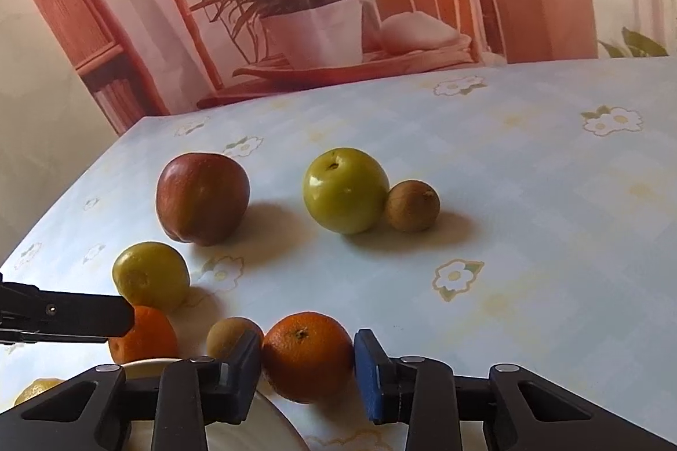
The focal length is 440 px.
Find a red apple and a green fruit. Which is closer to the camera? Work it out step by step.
Red apple: pixel (203, 191), depth ≈ 25.7 cm
Green fruit: pixel (345, 188), depth ≈ 22.1 cm
Comparison: 22.1 < 25.7
Closer: green fruit
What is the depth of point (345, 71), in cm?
50.9
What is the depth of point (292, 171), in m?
0.32
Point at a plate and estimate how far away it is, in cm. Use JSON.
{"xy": [264, 436], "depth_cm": 12.8}
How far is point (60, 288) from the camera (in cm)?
33.5
